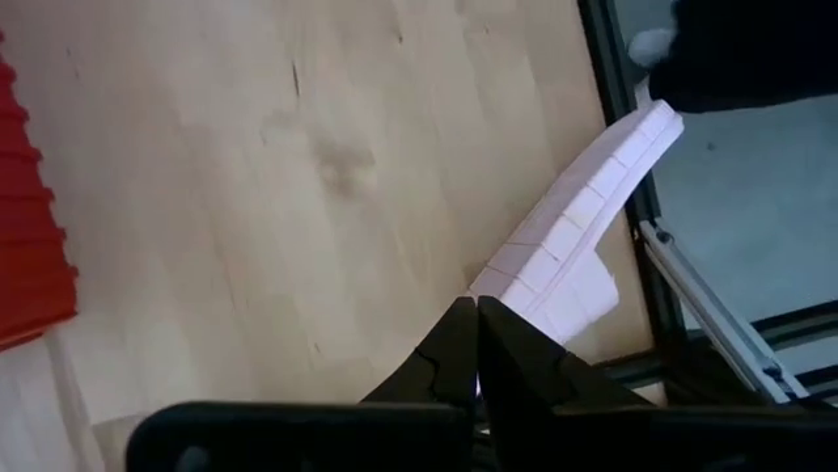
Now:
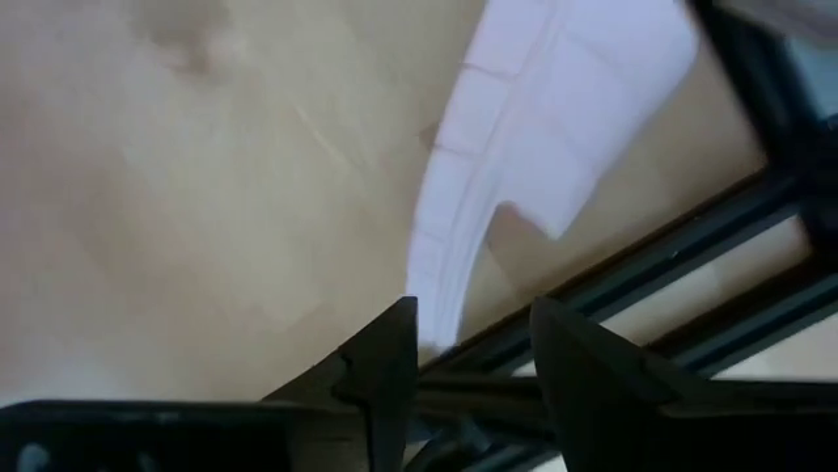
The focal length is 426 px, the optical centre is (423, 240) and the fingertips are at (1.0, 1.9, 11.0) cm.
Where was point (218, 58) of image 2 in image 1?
[358, 184]
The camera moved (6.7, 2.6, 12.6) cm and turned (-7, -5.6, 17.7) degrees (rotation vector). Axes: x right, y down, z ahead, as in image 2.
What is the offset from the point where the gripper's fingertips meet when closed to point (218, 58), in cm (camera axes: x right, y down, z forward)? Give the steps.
Same point in image 1: (358, 184)
Lens distortion: small
With the camera's turn undone = (358, 184) rotated by (7, 5.6, -17.7) degrees = (377, 148)
Shift in x = 377 − 218 = 159 px
Pixels from centre = 377 − 423 = -46 px
Depth = (focal length × move right − pixels from centre × move ahead) ÷ shift = (426 × 6.7 − (-46) × 12.6) ÷ 159 = (2854.2 − (-579.6)) ÷ 159 = 3433.8 ÷ 159 = 21.6 cm
Right of the camera = (x − centre x) × depth ÷ focal length = (218 − 423) × 21.6 ÷ 426 = -10.4 cm
Down from the camera = (y − centre y) × depth ÷ focal length = (58 − 240) × 21.6 ÷ 426 = -9.2 cm
Offset = (right, down, depth) − fingertips = (-10.4, -9.2, 21.6) − (1.0, 1.9, 11.0) = (-11.4, -11.1, 10.6) cm
Is that point where the fingertips would close? no
